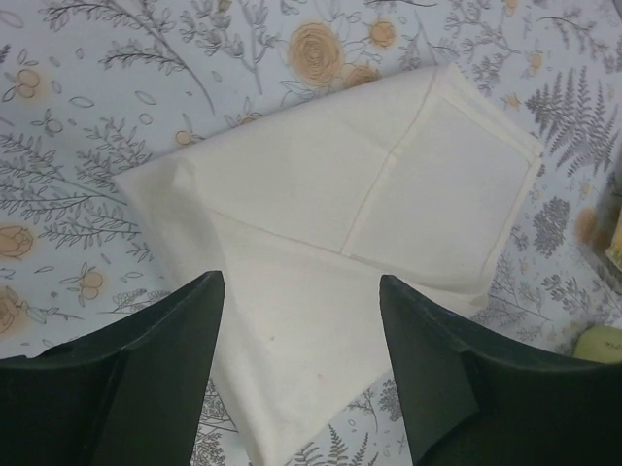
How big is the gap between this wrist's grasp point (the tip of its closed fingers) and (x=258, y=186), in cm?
10.6

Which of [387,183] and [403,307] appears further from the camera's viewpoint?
[387,183]

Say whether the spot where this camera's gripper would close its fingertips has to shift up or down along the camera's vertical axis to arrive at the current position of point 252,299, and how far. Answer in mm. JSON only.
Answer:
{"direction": "down", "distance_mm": 23}

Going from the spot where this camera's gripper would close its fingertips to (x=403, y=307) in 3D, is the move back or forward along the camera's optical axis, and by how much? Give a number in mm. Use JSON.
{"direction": "back", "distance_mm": 35}

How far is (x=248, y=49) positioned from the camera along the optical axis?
0.753ft

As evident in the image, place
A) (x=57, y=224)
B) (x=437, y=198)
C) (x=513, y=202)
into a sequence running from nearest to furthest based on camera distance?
(x=57, y=224) → (x=437, y=198) → (x=513, y=202)

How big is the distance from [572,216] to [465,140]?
0.18 meters

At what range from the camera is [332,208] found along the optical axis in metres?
0.27

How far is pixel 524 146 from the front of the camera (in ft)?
1.12

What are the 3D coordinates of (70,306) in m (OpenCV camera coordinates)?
(-0.133, 0.040, 0.215)

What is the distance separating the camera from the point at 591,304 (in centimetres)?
44.6

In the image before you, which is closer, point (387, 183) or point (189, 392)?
point (189, 392)

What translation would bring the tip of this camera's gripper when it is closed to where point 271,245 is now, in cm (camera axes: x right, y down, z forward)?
(-2.0, -1.2, 10.3)

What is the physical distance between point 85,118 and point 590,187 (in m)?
0.47

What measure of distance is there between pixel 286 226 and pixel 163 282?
0.09m

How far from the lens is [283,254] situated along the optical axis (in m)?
0.26

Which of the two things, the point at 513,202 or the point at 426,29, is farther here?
the point at 513,202

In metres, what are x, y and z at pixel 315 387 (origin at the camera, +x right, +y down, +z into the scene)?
(0.009, 0.112, 0.282)

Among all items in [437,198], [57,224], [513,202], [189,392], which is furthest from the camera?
[513,202]

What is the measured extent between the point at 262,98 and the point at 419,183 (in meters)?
0.14

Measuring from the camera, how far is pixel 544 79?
343mm

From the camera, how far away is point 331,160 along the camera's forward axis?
0.849 ft

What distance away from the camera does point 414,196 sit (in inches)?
11.83

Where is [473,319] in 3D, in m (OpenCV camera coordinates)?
(0.163, 0.080, 0.362)

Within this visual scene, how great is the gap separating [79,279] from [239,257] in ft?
0.30

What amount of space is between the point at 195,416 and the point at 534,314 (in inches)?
15.71

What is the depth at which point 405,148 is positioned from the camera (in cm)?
28.7
